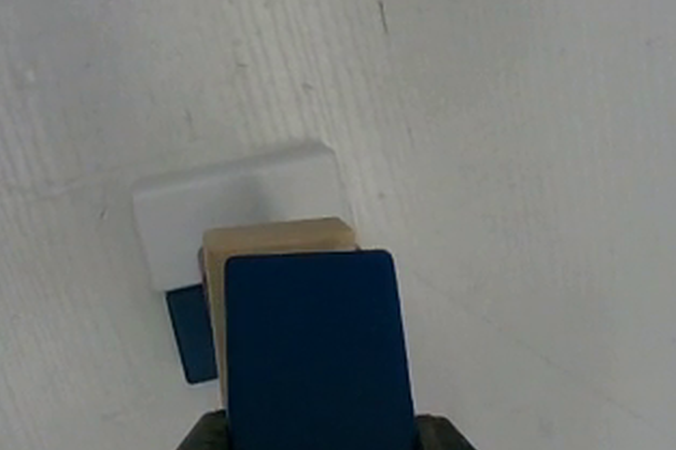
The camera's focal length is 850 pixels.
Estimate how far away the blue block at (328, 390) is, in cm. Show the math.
True span ≈ 2.9 cm
Endpoints: (226, 399), (408, 384)
Span in the image = √((408 − 226)² + (399 − 384)²) = 183 px
Distance from the camera = focal length × true span / span in the image = 850 × 2.9 / 183 = 13.5 cm
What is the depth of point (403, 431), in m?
0.134
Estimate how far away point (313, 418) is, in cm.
13.3
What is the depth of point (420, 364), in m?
0.276
